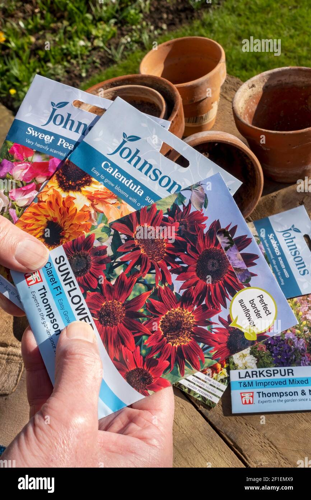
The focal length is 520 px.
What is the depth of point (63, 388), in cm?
41.1
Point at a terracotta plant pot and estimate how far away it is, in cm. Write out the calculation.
Position in the image: (191, 76)
Edges: (175, 38), (212, 125)
Size in the image = sqrt((212 - 175)^2 + (125 - 38)^2) = 95 px
True size ≈ 12.0 cm
Depth = focal length * true size / size in the image = 520 * 12.0 / 95 = 65.7 cm
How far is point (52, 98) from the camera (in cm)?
52.7
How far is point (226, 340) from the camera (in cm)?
44.4
